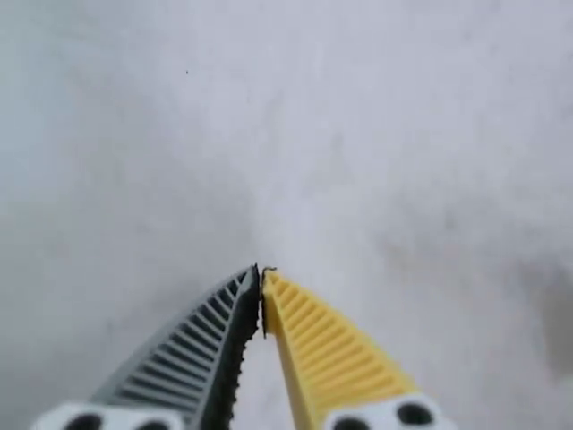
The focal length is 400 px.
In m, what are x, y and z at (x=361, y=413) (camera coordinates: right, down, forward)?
(0.014, 0.037, 0.076)

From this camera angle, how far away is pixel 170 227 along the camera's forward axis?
6.10 inches

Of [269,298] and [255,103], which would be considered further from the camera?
[255,103]

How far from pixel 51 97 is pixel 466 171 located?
16.6 centimetres

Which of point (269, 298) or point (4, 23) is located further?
point (4, 23)

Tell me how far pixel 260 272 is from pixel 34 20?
0.140 metres

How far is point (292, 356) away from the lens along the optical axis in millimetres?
97

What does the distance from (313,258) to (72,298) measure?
9.2 centimetres

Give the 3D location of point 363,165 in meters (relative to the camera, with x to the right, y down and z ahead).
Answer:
(0.029, -0.020, 0.156)

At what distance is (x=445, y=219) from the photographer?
0.152 meters

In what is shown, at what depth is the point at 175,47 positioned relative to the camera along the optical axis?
16.3 centimetres

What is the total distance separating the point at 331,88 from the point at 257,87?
0.096 feet

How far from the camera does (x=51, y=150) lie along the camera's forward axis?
6.30 inches

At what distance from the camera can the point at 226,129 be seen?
0.521 feet

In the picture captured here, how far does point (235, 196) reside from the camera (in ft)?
0.510

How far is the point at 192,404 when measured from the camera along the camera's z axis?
7.8 centimetres

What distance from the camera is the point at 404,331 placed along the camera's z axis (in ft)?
0.486

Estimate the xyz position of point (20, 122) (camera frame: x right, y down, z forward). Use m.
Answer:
(-0.107, -0.038, 0.162)

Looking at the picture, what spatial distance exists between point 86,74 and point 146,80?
25 millimetres

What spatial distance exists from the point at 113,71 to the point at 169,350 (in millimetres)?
120
